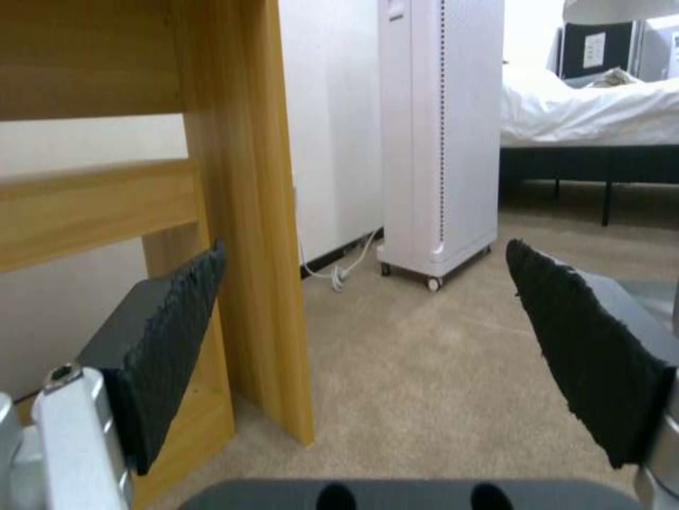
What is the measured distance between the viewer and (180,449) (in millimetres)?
689

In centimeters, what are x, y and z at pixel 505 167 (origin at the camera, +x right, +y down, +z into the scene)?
(111.2, -41.6, 228.8)

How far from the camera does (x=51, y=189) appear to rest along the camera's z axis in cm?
50.3

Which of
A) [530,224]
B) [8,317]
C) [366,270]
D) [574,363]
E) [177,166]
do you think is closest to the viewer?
[574,363]

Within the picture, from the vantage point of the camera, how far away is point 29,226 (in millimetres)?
488

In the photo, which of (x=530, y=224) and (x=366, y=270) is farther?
(x=530, y=224)

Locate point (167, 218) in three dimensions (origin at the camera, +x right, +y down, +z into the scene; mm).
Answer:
(-319, -43, 626)

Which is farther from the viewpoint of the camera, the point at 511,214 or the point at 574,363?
the point at 511,214

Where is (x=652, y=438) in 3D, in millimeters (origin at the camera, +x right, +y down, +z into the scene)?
(67, 30, 72)

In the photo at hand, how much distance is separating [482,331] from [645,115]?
57.47 inches

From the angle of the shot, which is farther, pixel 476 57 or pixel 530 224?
pixel 530 224

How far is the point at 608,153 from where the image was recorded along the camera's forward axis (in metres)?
1.897

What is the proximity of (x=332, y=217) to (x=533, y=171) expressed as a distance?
1406 millimetres

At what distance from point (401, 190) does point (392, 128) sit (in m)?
0.180

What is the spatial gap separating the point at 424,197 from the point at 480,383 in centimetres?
56.9

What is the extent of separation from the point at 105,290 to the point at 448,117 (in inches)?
45.81

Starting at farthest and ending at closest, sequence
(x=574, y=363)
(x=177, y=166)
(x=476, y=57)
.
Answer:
(x=476, y=57)
(x=177, y=166)
(x=574, y=363)

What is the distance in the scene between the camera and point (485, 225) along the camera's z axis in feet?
4.872

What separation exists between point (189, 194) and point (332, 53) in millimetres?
1139

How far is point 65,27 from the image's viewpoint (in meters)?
0.637

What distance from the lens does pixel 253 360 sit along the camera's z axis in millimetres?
814

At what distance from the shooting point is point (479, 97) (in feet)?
4.242

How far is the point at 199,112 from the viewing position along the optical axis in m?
0.764
